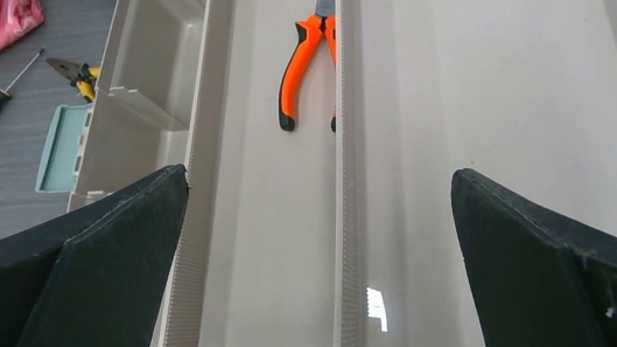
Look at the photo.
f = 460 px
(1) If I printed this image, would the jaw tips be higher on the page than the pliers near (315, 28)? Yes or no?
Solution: No.
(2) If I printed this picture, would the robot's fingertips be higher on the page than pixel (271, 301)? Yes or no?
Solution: Yes.
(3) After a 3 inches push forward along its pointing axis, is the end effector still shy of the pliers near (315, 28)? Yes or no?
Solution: Yes.
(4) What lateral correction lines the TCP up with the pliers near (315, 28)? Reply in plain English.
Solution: It comes to 0.2 inches to the left.
